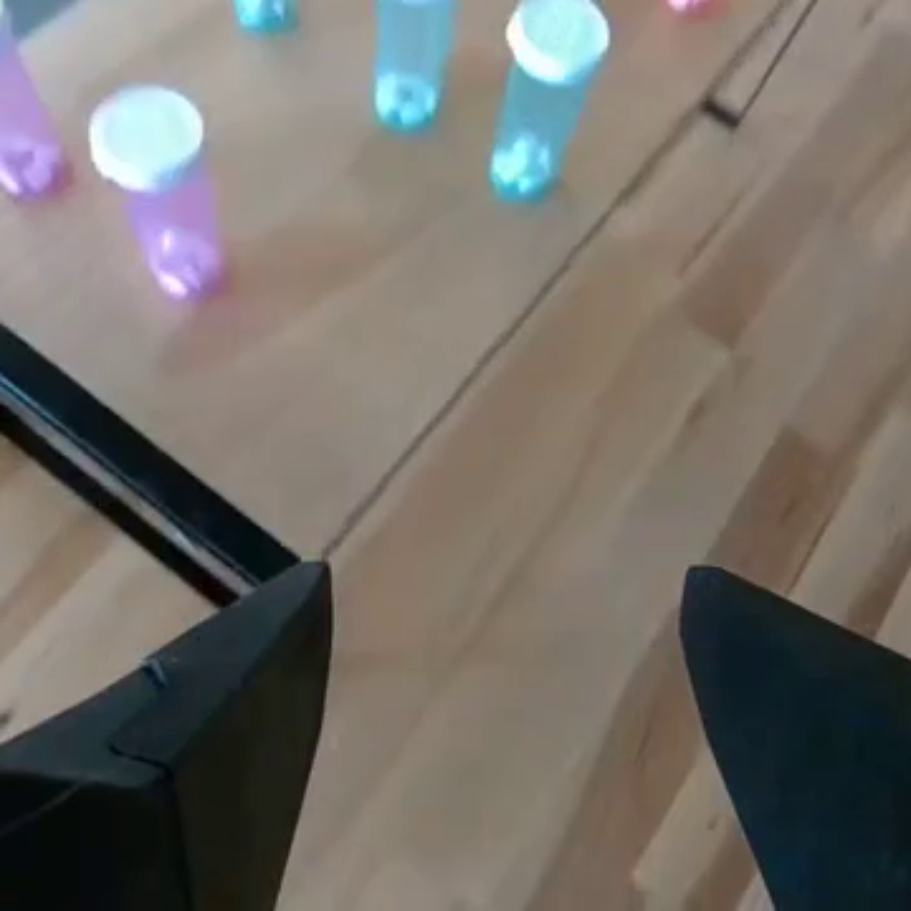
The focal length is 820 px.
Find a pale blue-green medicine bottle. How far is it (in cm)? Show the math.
Location: (401, 51)
Opposite edges: (375, 63), (445, 66)
Size in pixels = √((445 - 375)² + (66 - 63)²) = 70 px
True size ≈ 2.3 cm
Depth = focal length · true size / size in pixels = 820 · 2.3 / 70 = 26.9 cm
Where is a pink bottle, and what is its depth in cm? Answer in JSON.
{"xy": [148, 117], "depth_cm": 19.9}
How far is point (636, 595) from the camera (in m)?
0.382
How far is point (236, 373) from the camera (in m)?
0.242
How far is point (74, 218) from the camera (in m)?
0.256
